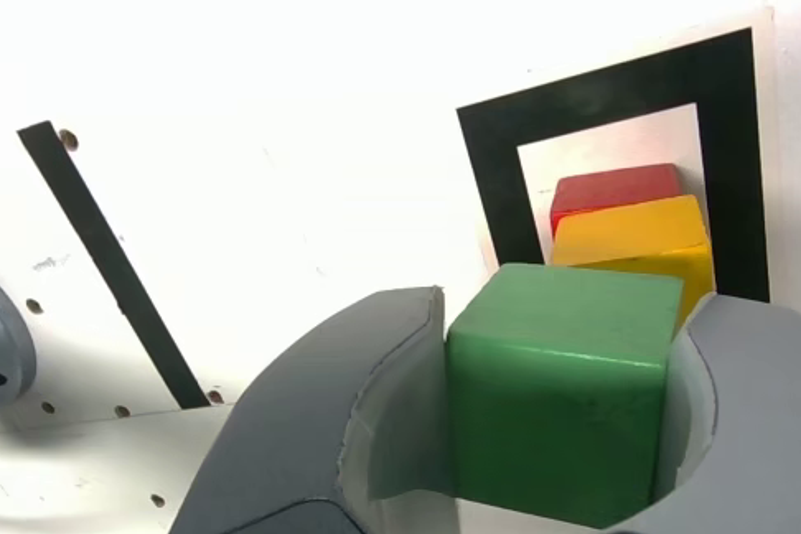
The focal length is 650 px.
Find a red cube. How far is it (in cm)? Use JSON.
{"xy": [643, 183], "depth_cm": 20.9}
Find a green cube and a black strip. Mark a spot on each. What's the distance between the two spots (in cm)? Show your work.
Green cube: at (556, 365), depth ≈ 10.8 cm
Black strip: at (43, 145), depth ≈ 27.8 cm
Offset across the image ≈ 21.4 cm
Depth offset = 27.8 - 10.8 = 17.0 cm
Distance = sqrt(offset across the image^2 + depth offset^2) = sqrt(21.4^2 + 17.0^2) = 27.3 cm
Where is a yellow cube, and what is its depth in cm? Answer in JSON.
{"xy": [658, 236], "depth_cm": 16.7}
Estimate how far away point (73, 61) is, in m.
0.255
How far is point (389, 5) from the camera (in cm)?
21.8
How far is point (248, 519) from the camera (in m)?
0.074
